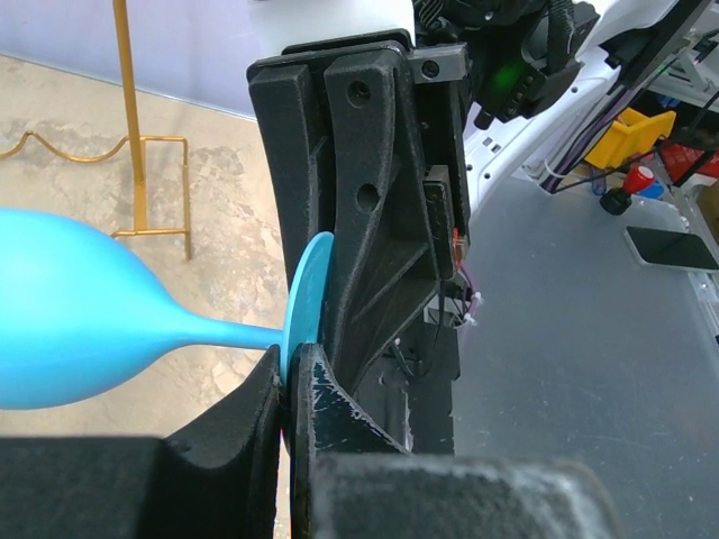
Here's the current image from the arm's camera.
If I'm looking through this camera, how far away is the spot at pixel (252, 304)? Round it.
0.52 metres

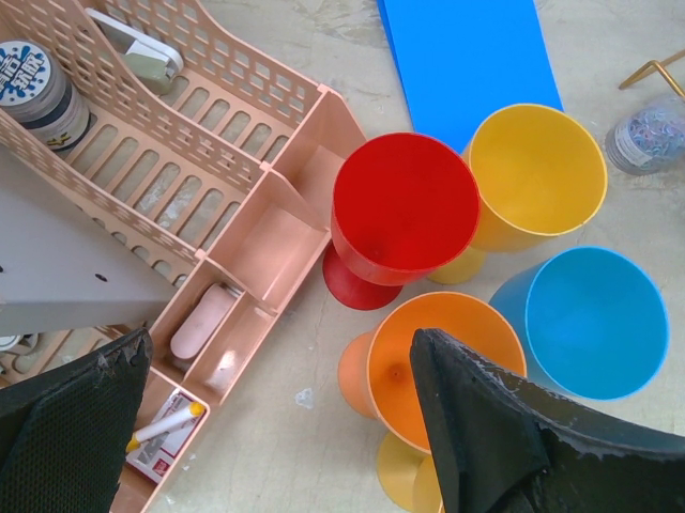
If I'm looking through this camera, how far away is the spot at pixel (426, 356)? Round it.
0.14 metres

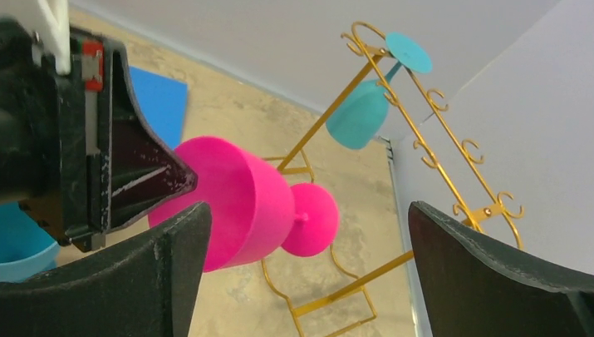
If I'm looking through this camera, how far away is the spot at pixel (99, 69)? Round it.
0.16 metres

